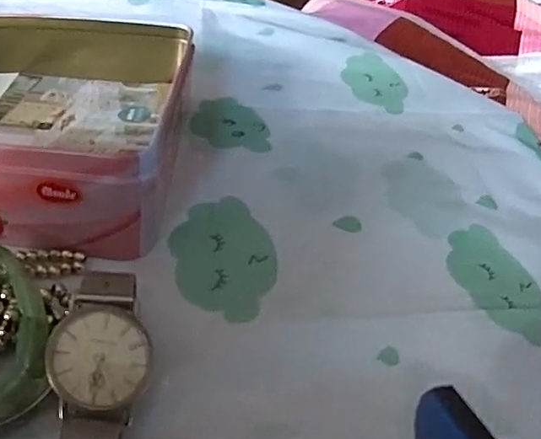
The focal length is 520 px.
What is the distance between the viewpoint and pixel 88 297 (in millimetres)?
144

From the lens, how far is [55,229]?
184mm

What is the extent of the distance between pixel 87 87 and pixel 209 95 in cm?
7.5

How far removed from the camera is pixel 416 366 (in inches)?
6.73

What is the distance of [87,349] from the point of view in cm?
13.7

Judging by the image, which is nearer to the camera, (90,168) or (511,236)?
(90,168)

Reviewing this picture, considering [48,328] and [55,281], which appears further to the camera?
[55,281]

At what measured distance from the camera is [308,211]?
234mm

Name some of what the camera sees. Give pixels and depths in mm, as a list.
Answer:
- wristwatch [97,355]: 137 mm

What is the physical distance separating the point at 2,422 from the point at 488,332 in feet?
0.571

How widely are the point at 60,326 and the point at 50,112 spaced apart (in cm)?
17.2

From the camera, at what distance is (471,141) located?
12.04 inches

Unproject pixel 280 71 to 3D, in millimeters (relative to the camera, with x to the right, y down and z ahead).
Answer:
(9, -102, 347)

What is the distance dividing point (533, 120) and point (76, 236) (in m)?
0.498

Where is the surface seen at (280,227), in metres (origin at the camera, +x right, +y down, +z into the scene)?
(0.004, 0.003, 0.222)

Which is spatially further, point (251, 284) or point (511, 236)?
point (511, 236)

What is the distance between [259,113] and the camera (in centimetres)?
29.8

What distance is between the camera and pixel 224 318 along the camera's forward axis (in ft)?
0.583
